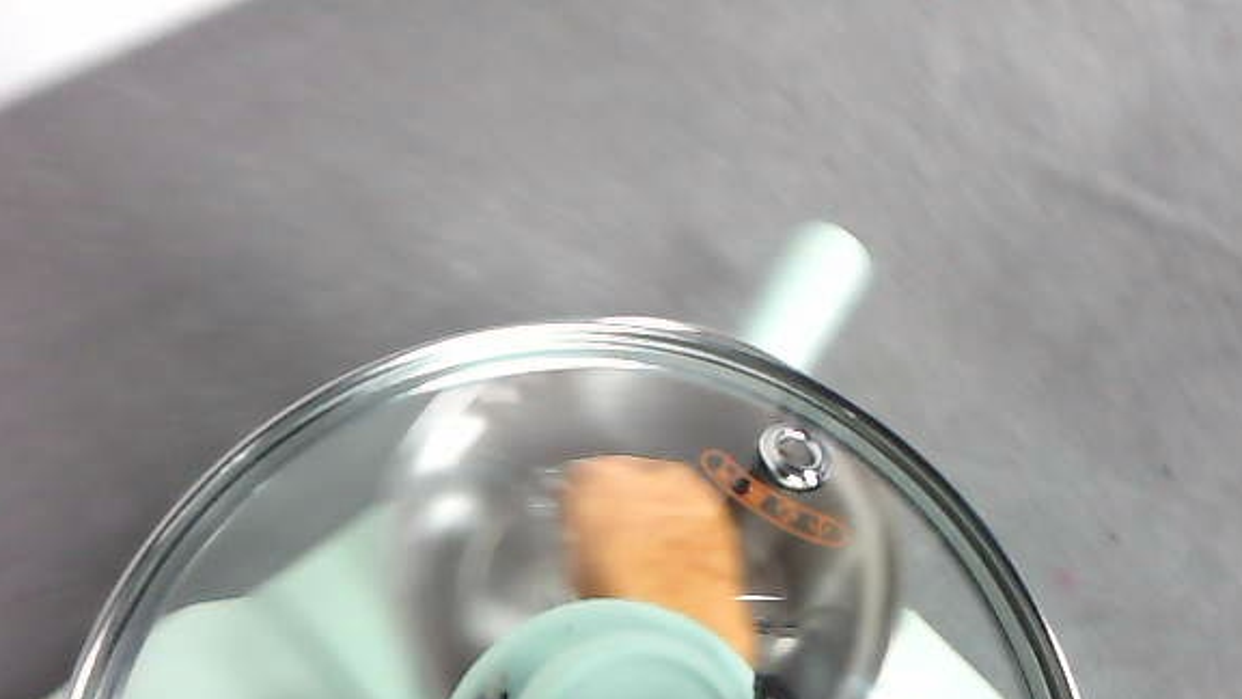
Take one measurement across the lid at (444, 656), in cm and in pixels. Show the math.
Real size: about 15.4 cm
Edges: (83, 656), (1059, 656)
Size in pixels = 1059 - 83 = 976 px
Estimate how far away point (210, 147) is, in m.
0.492
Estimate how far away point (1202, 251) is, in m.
0.560
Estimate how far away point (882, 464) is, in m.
0.179
